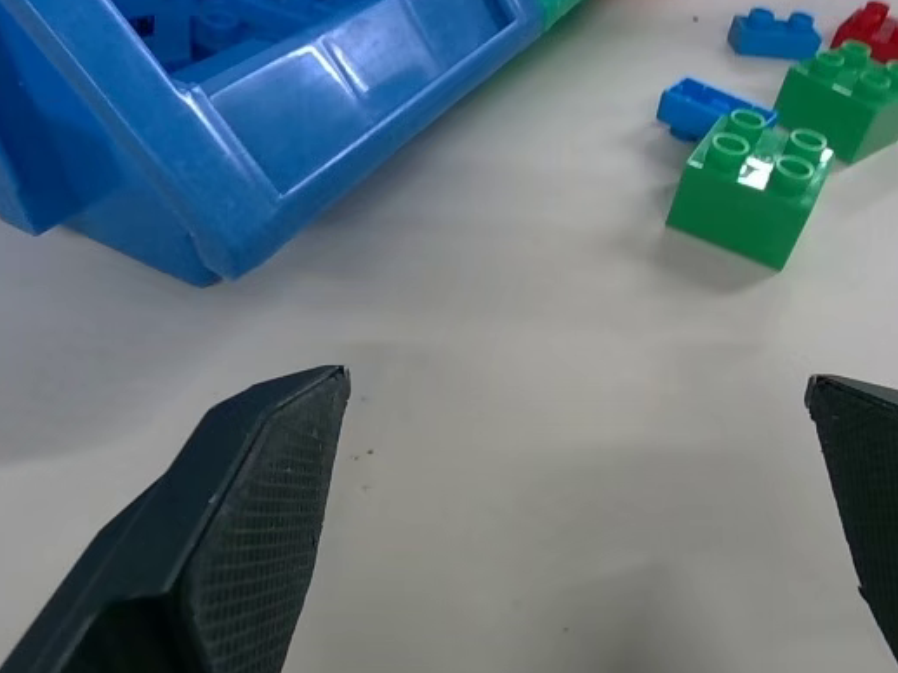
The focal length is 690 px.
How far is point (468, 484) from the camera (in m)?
0.121
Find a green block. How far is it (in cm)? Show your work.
Position in the image: (751, 183)
Edge pixels: (691, 158), (812, 206)
Size in pixels = √((812 − 691)² + (206 − 158)²) = 130 px
Actual size ≈ 3.2 cm
Depth = focal length × actual size / size in pixels = 690 × 3.2 / 130 = 17.0 cm
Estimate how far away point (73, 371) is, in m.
0.131
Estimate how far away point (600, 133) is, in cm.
21.5
